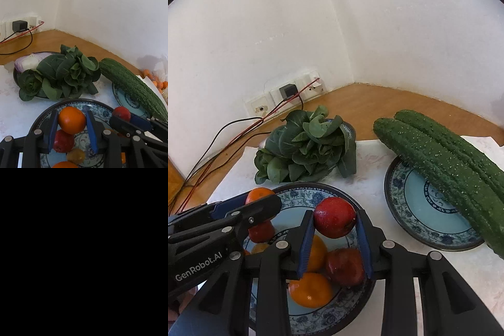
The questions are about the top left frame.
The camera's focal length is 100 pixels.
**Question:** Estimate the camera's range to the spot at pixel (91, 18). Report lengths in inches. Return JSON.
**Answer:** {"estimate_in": 17.2}

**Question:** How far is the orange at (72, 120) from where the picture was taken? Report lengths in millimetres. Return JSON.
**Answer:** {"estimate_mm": 102}

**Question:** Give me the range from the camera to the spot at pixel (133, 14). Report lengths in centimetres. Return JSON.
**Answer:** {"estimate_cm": 33.9}

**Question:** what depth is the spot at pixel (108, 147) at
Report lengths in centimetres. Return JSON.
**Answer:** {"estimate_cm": 6.2}

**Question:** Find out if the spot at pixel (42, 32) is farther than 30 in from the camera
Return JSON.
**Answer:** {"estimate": false}

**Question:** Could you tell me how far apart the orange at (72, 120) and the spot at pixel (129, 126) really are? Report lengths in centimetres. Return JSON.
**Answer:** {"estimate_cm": 7.3}

